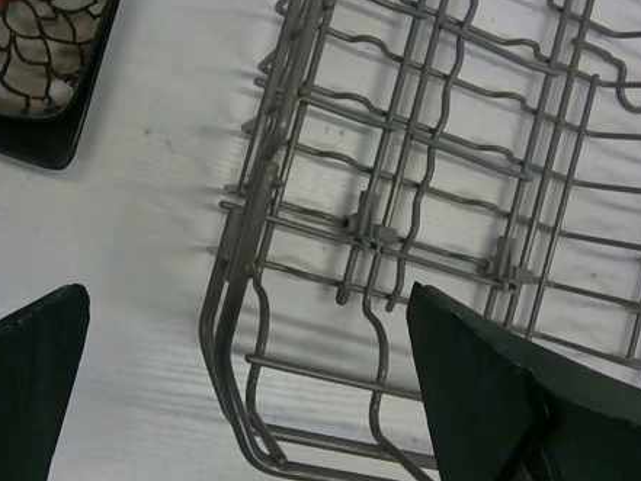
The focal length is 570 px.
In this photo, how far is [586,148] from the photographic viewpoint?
1.075ft

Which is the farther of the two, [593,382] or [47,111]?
[47,111]

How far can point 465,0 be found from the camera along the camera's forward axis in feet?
0.977

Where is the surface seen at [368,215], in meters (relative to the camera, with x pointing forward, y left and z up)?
(0.283, -0.023, 0.012)

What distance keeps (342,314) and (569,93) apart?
173mm

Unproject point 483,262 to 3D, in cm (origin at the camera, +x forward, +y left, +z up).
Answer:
(30.9, -8.6, -1.1)

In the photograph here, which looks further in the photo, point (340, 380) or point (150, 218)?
point (340, 380)

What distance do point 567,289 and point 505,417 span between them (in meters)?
0.260

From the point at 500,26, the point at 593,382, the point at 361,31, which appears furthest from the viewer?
the point at 500,26

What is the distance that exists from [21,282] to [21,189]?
0.042m

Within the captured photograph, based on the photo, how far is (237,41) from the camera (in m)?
0.267

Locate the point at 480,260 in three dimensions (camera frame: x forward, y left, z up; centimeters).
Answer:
(30.8, -8.4, -1.1)

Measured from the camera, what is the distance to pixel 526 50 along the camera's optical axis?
12.22 inches

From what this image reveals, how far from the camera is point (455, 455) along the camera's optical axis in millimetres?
113

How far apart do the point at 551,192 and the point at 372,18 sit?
138mm

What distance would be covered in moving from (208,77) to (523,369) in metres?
0.216

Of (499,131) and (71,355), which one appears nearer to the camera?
(71,355)

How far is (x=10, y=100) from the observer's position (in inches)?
8.17

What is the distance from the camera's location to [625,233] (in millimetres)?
339

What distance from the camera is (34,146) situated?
0.703 ft

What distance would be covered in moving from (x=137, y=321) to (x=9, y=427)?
0.159 m

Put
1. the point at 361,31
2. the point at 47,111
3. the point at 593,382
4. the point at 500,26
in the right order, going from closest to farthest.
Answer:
the point at 593,382 < the point at 47,111 < the point at 361,31 < the point at 500,26

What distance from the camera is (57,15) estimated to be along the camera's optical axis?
21.9 cm
